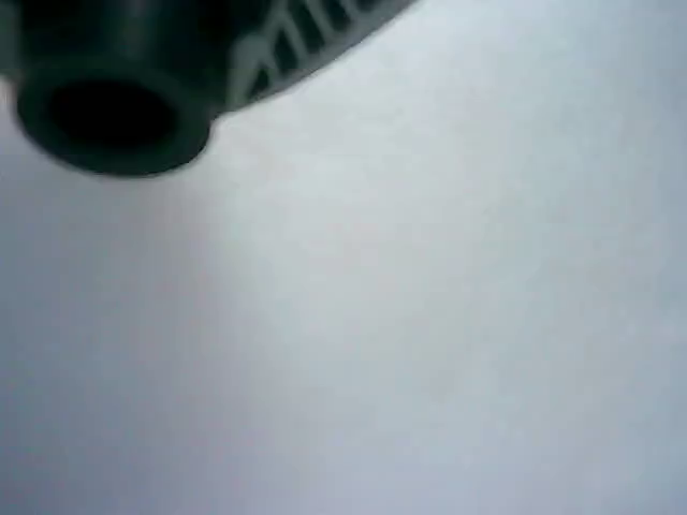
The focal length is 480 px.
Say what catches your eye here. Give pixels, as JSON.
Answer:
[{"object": "black sleeve", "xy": [108, 113]}]

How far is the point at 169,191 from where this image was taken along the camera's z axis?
14.7 centimetres
